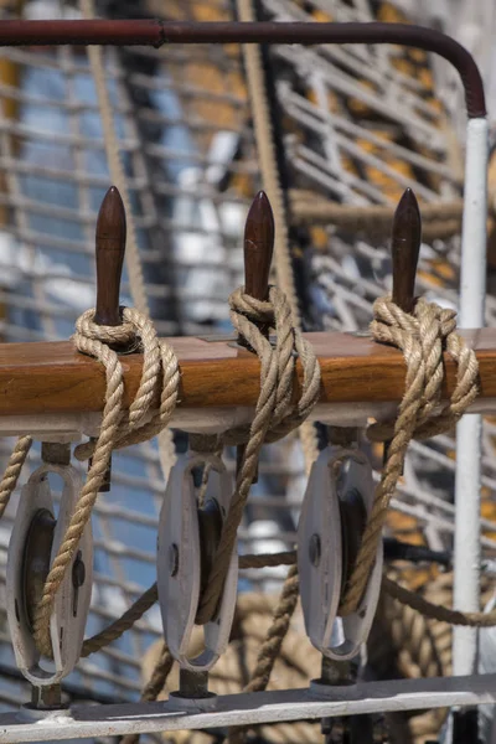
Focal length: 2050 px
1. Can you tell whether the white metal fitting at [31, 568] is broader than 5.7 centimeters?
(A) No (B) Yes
(B) Yes
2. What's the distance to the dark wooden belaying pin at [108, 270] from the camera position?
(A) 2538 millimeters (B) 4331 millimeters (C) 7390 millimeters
(A) 2538 millimeters
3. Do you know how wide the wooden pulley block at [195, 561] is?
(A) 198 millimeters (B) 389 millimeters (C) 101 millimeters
(C) 101 millimeters
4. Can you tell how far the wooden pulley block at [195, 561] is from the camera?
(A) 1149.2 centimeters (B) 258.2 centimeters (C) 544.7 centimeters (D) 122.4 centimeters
(B) 258.2 centimeters
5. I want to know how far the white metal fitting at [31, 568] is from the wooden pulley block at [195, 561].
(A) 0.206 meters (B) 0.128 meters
(A) 0.206 meters
